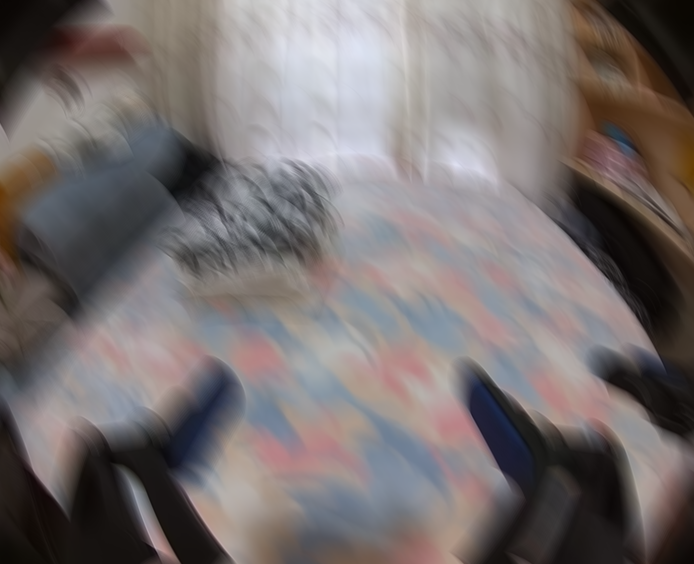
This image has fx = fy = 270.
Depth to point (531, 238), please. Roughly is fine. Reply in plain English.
Along the camera's viewing axis, point (531, 238) is 728 mm out.
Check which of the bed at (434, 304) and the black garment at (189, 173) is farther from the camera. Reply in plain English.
Depth comparison of the bed at (434, 304) and the black garment at (189, 173): the farther is the black garment.
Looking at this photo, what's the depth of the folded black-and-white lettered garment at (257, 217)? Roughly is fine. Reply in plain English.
The camera sees the folded black-and-white lettered garment at (257, 217) at a depth of 482 mm.
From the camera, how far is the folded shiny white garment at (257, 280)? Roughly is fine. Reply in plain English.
Measured from the camera, the folded shiny white garment at (257, 280) is 462 mm away.
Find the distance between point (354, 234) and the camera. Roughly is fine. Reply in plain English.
Seen from the camera, point (354, 234) lies at a depth of 722 mm.
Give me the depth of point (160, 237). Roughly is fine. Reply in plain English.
Point (160, 237) sits 779 mm from the camera.
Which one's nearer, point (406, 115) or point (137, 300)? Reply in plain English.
Between point (137, 300) and point (406, 115), the nearer to the camera turns out to be point (137, 300).
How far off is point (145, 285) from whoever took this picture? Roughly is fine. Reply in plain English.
From where the picture was taken, point (145, 285) is about 575 mm away.
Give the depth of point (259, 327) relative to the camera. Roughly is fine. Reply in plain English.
Along the camera's viewing axis, point (259, 327) is 469 mm out.
